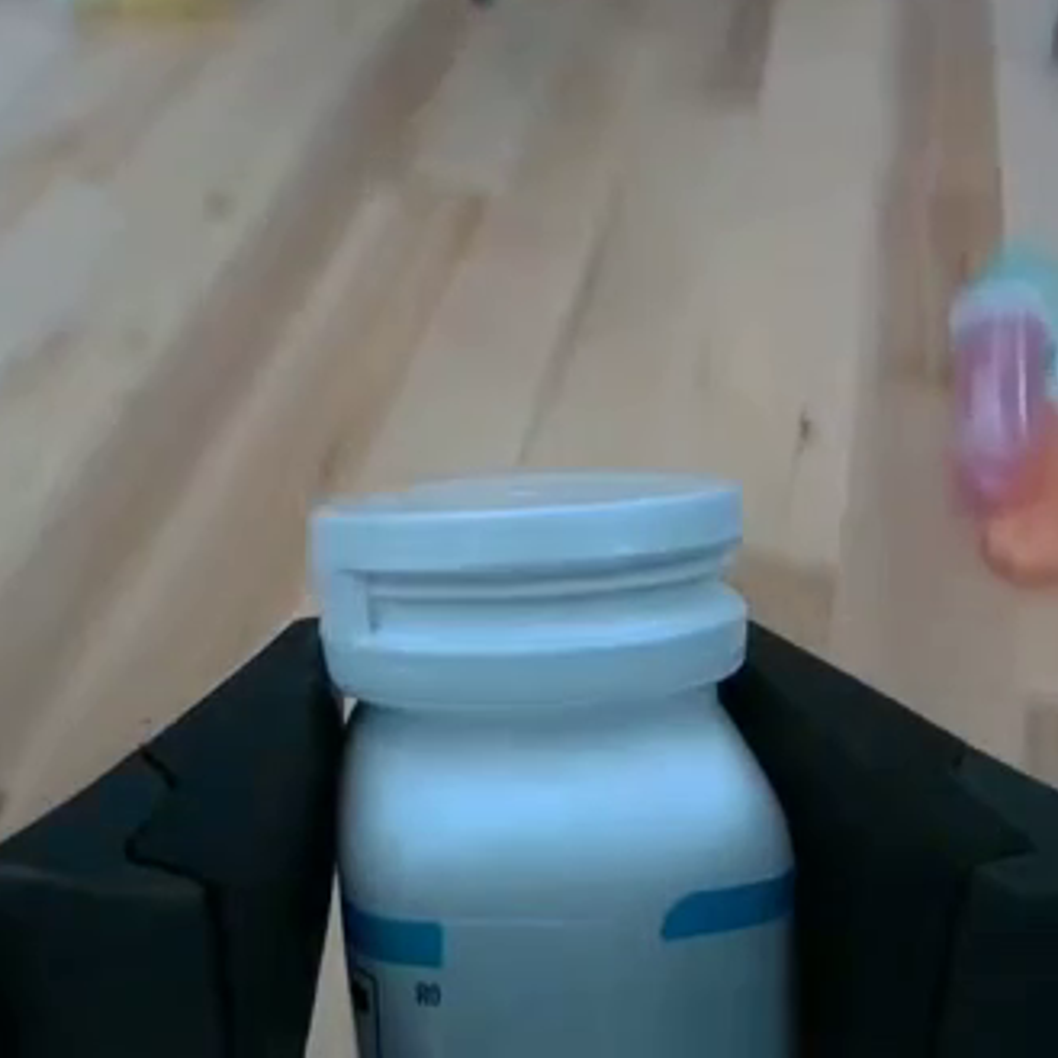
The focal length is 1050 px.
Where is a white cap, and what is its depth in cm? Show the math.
Position in the image: (525, 590)
Edge pixels: (320, 596), (725, 582)
Size in the image = √((725 − 320)² + (596 − 582)²) = 405 px
Actual size ≈ 3.5 cm
Distance = focal length × actual size ÷ size in the image = 1050 × 3.5 ÷ 405 = 9.1 cm
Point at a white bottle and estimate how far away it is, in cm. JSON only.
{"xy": [561, 844], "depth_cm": 7.7}
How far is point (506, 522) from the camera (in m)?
0.083
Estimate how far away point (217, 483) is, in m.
0.308
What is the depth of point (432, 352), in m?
0.338
